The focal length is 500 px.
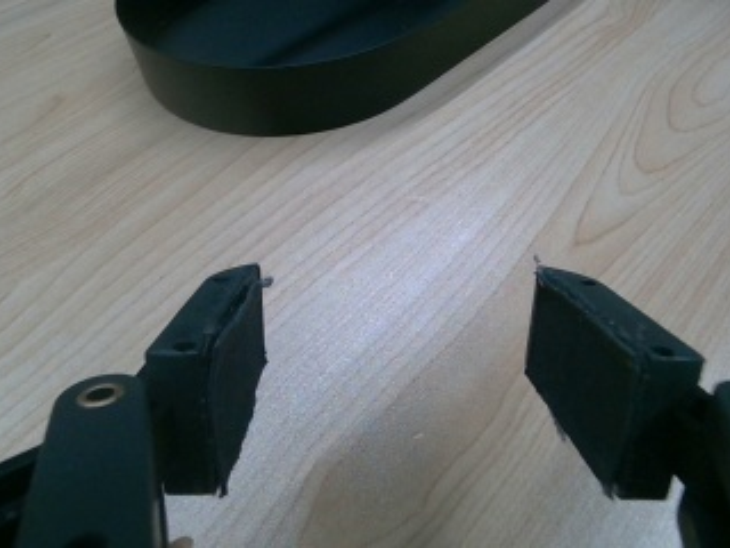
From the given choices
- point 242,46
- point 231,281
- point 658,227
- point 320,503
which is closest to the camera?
point 231,281

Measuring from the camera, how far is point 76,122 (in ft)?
0.699

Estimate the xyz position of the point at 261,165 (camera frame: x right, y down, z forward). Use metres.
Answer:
(-0.041, -0.042, 0.192)

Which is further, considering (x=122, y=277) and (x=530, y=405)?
(x=122, y=277)

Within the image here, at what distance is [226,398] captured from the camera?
0.257 feet

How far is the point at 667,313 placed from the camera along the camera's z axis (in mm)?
147

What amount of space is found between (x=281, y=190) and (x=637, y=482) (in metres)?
0.145

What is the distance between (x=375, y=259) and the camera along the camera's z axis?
163 millimetres

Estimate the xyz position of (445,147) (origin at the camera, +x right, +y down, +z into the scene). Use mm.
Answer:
(32, -50, 194)

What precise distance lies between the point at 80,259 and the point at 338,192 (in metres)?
0.093

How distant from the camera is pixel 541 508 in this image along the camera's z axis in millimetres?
118

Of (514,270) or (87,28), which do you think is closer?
(514,270)

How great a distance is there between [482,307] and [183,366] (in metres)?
0.103

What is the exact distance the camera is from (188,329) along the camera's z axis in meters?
0.075

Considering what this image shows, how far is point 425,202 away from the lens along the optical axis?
6.98 inches

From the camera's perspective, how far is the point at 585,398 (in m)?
0.083

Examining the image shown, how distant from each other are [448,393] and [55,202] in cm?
16.0

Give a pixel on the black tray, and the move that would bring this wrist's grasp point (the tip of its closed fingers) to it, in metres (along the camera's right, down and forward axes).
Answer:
(302, 69), offset (-0.030, -0.082, 0.068)
